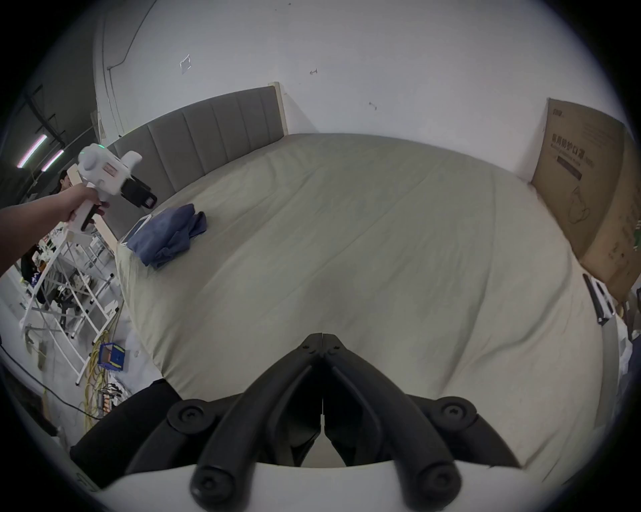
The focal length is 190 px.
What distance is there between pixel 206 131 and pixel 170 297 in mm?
790

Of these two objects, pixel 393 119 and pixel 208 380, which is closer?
pixel 208 380

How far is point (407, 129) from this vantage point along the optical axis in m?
0.764

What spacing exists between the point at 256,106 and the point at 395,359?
1.213 meters

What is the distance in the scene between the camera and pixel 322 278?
0.261 m

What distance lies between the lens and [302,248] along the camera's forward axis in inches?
12.08

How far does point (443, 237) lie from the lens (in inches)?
11.37

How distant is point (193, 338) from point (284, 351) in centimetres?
13.7

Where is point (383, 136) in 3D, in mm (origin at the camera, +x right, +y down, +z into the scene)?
(337, -644, 850)

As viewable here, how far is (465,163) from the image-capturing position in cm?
56.0

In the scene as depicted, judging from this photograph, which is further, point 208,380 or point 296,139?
point 296,139

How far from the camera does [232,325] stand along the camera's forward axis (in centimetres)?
22.5

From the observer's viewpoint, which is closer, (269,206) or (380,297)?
(380,297)

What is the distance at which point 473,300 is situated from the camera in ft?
0.663

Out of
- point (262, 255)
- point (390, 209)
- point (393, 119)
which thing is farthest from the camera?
point (393, 119)

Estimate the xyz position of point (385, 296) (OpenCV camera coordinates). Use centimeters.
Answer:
(8.3, 5.1, 23.0)

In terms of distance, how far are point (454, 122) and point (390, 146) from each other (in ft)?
1.281

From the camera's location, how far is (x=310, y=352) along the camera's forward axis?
0.275 feet

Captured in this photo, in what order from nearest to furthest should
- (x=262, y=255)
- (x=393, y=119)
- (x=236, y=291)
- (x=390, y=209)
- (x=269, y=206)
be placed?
(x=236, y=291) → (x=262, y=255) → (x=390, y=209) → (x=269, y=206) → (x=393, y=119)

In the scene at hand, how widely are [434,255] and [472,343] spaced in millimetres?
145

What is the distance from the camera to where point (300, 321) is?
0.222 meters

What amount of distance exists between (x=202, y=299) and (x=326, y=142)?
844 mm

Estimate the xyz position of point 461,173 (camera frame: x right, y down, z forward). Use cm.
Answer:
(47.6, -27.8, 48.2)
